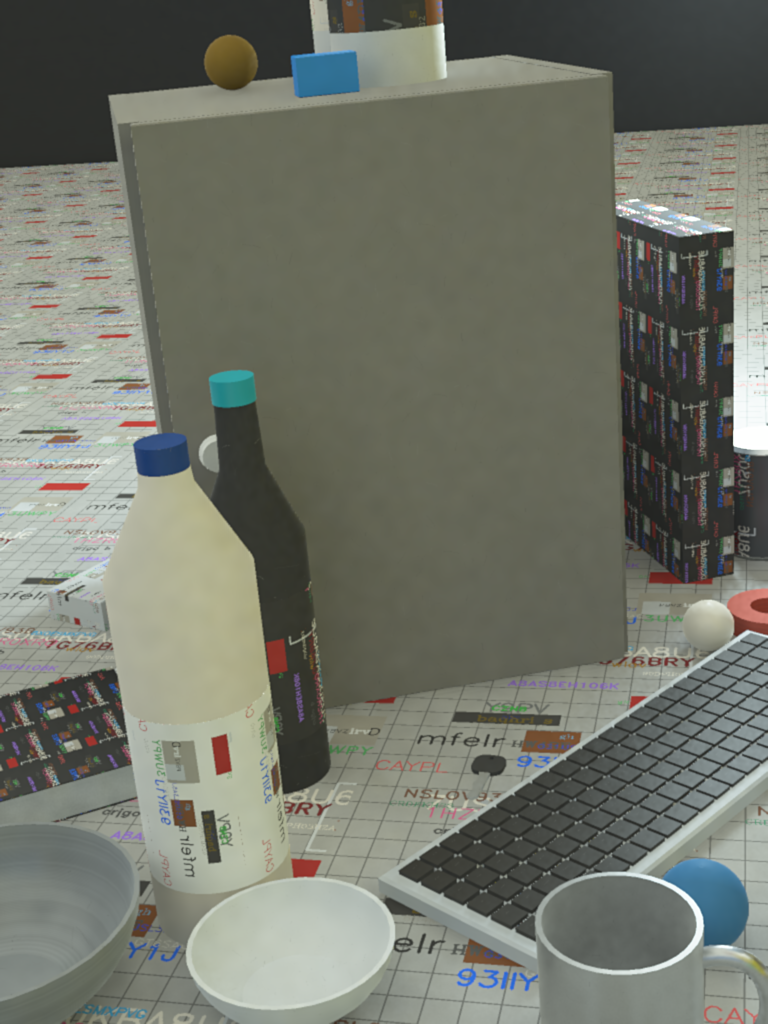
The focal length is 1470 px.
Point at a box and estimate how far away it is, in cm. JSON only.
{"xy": [677, 387], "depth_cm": 127.6}
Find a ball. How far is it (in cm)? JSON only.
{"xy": [708, 625], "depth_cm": 118.4}
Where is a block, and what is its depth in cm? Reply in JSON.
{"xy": [325, 73], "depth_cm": 107.4}
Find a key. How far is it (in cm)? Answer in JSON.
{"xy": [484, 771], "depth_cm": 105.4}
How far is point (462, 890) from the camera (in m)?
0.900
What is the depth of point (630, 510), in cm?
142.9
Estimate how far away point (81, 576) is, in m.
1.395
